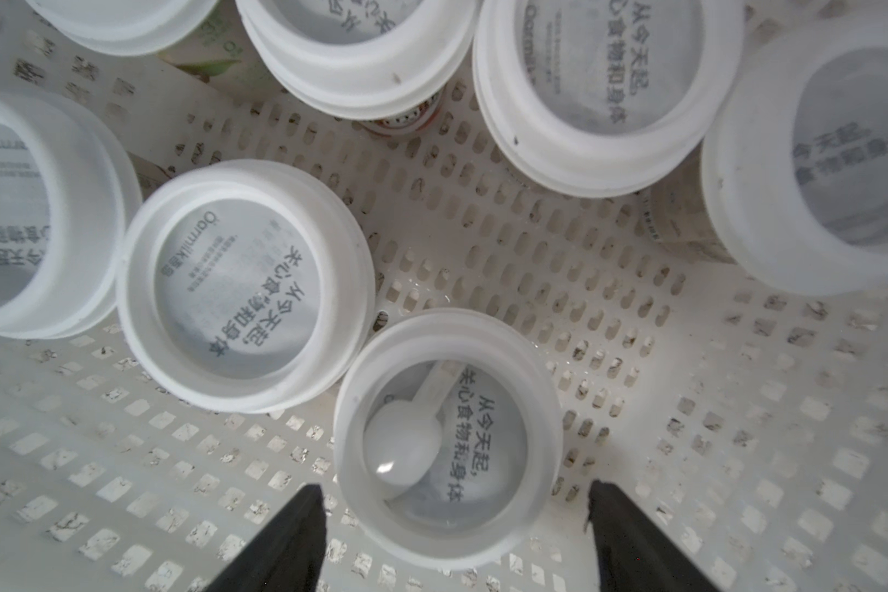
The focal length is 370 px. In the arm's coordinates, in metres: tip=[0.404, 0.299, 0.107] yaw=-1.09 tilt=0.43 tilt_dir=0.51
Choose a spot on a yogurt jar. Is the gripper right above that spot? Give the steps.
Yogurt jar: at (244, 288)
Spot straight below the gripper: (451, 478)
Gap right in the picture: about -0.063 m
Gap up in the picture: about 0.053 m
Picture right, in the arm's axes = (cos(yaw), sin(yaw)) = (cos(-1.09), sin(-1.09)) = (0.462, -0.887)
Picture up, in the arm's axes = (-sin(yaw), cos(yaw)) = (0.887, 0.462)
Move = gap right * picture right + gap up * picture up = -0.063 * (0.462, -0.887) + 0.053 * (0.887, 0.462) = (0.018, 0.080) m
Target = tip + move = (0.404, 0.299) + (0.018, 0.080) = (0.422, 0.379) m
Distance to move = sqrt(0.018^2 + 0.080^2) = 0.082 m
Lined up (within 0.02 m)? 0.082 >= 0.02, so no
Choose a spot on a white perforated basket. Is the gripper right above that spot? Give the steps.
White perforated basket: at (772, 413)
Spot straight below the gripper: (451, 478)
Gap right in the picture: about 0.117 m
Gap up in the picture: about 0.011 m
Picture right, in the arm's axes = (cos(yaw), sin(yaw)) = (cos(-1.09), sin(-1.09)) = (0.462, -0.887)
Picture up, in the arm's axes = (-sin(yaw), cos(yaw)) = (0.887, 0.462)
Move = gap right * picture right + gap up * picture up = 0.117 * (0.462, -0.887) + 0.011 * (0.887, 0.462) = (0.064, -0.099) m
Target = tip + move = (0.404, 0.299) + (0.064, -0.099) = (0.468, 0.200) m
Distance to move = sqrt(0.064^2 + (-0.099)^2) = 0.118 m
Lined up (within 0.02 m)? 0.118 >= 0.02, so no
